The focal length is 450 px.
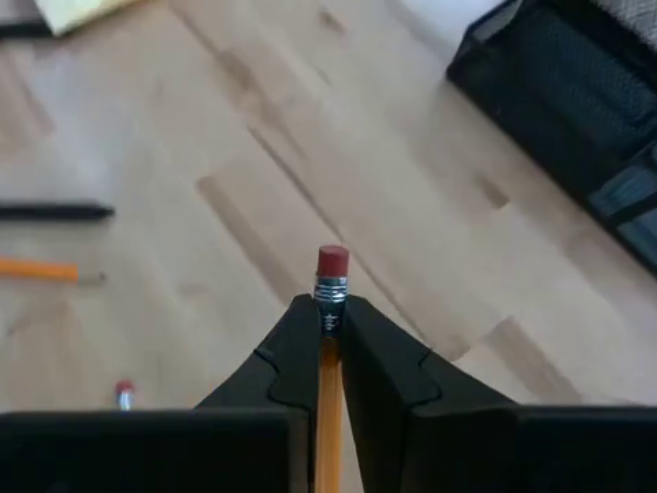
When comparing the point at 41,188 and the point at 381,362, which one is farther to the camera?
the point at 41,188

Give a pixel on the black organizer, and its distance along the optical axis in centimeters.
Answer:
(626, 125), 25.2 centimeters

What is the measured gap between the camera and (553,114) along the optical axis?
0.255 metres

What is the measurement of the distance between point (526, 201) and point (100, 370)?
23.5cm

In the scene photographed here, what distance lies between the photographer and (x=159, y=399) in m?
0.206

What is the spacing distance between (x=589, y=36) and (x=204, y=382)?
287mm

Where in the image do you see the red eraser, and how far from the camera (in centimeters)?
[331, 260], 10.1 centimeters

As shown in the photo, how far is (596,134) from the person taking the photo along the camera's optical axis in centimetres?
25.1

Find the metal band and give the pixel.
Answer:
(331,318)

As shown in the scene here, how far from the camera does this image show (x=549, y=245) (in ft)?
0.787

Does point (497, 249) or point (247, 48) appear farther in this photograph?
point (247, 48)

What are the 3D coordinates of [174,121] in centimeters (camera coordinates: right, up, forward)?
(-8.9, 7.2, 24.9)

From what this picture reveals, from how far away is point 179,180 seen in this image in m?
0.239

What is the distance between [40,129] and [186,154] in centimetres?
8.9

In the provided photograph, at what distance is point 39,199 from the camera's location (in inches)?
9.10

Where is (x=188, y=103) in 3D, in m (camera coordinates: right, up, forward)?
(-0.082, 0.084, 0.254)

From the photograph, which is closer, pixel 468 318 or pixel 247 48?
pixel 468 318

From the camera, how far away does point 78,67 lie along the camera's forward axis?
257 millimetres

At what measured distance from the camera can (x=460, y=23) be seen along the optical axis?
0.915 ft

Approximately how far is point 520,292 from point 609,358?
0.050 meters
